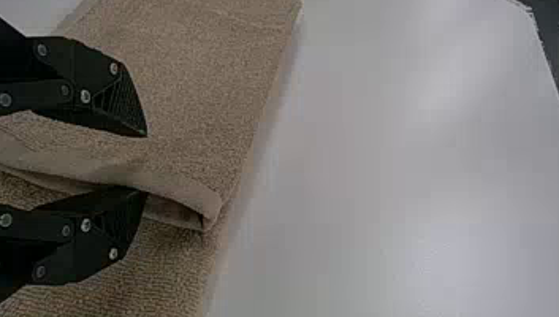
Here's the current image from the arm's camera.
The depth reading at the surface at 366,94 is 341 mm.
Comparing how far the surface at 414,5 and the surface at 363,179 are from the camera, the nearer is the surface at 363,179.
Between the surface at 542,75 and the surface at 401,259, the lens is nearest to the surface at 401,259.
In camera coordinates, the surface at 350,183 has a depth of 267 mm.
